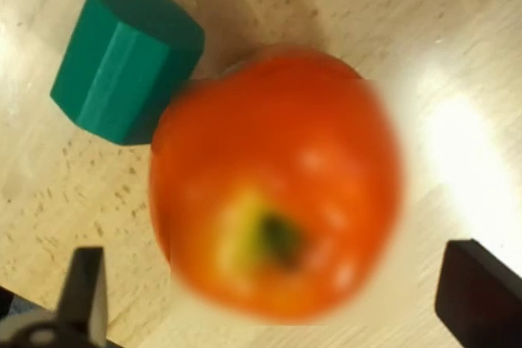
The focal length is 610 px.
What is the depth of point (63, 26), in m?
0.22
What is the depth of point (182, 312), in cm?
30.2
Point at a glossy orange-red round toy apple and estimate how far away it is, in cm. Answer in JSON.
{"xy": [275, 188], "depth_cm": 15.1}
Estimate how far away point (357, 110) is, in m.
0.16
